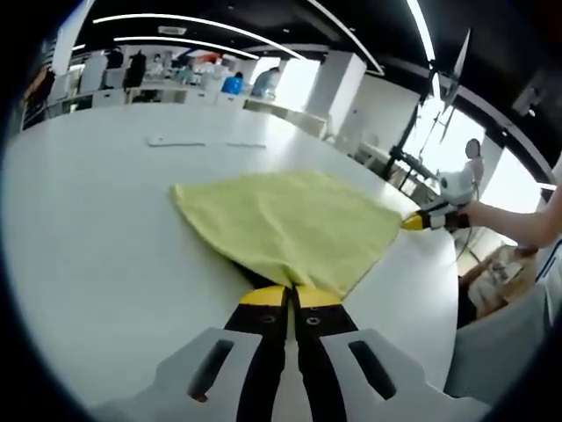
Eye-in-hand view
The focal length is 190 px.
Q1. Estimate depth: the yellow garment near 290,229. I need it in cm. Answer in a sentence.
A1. The yellow garment near 290,229 sits 21.5 cm from the camera.

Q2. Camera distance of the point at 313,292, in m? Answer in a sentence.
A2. In this image, the depth of the point at 313,292 is roughly 0.098 m.

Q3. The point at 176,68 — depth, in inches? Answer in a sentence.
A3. The distance from the camera to the point at 176,68 is 137.6 in.

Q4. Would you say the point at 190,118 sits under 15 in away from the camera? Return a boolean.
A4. false

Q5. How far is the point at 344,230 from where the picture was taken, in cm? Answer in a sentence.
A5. Looking through the camera, the point at 344,230 is about 25.0 cm away.

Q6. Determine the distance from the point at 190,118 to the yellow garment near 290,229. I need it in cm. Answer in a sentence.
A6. A straight line from the point at 190,118 to the yellow garment near 290,229 would be 53.4 cm long.

